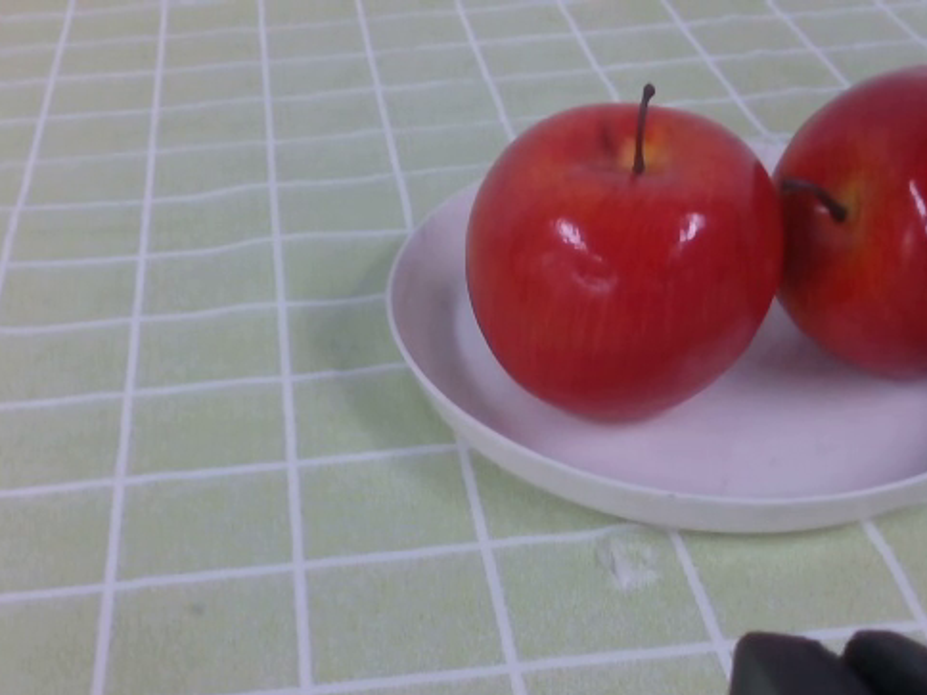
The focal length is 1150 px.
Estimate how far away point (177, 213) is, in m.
0.43
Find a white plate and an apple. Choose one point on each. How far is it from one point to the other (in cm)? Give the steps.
White plate: pixel (799, 441), depth ≈ 31.1 cm
Apple: pixel (625, 228), depth ≈ 27.6 cm
Offset in the image plane ≈ 7.3 cm
Depth offset = 31.1 − 27.6 = 3.5 cm
Total distance = √(offset in the image plane² + depth offset²) = √(7.3² + 3.5²) = 8.1 cm
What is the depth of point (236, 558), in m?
0.29
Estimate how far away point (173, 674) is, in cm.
26.8
